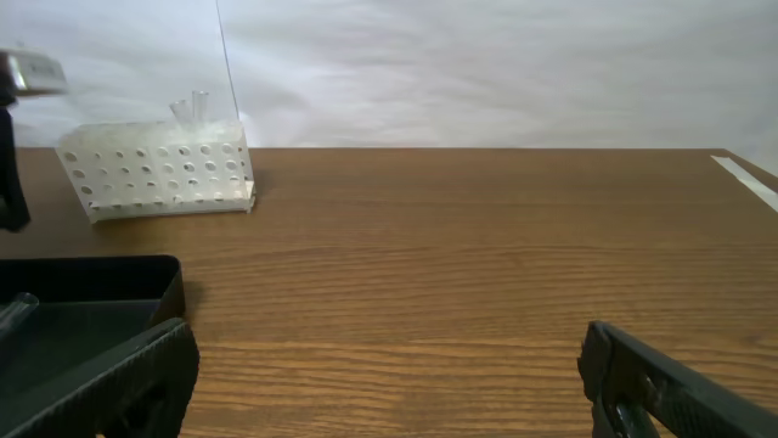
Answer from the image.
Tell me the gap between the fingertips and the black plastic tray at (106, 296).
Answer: Looks like 0.338m.
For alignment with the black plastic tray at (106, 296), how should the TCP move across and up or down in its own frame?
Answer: Move the gripper 0.243m to the left and 0.140m down.
